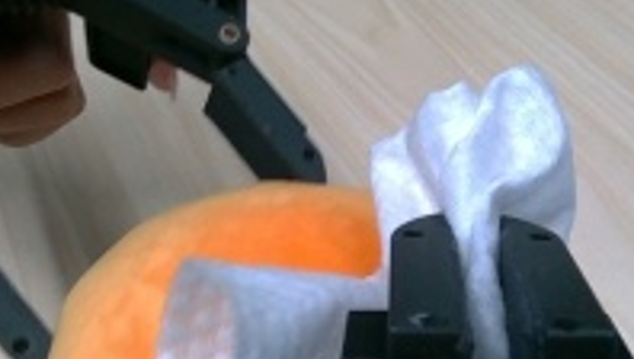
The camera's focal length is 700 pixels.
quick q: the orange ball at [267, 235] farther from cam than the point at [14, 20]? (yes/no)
no

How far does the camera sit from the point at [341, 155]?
28.8 centimeters

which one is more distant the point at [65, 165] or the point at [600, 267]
the point at [65, 165]

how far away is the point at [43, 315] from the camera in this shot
25.0 centimeters

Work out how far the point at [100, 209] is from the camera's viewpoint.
28.3 centimeters

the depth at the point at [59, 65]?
21.1 centimeters

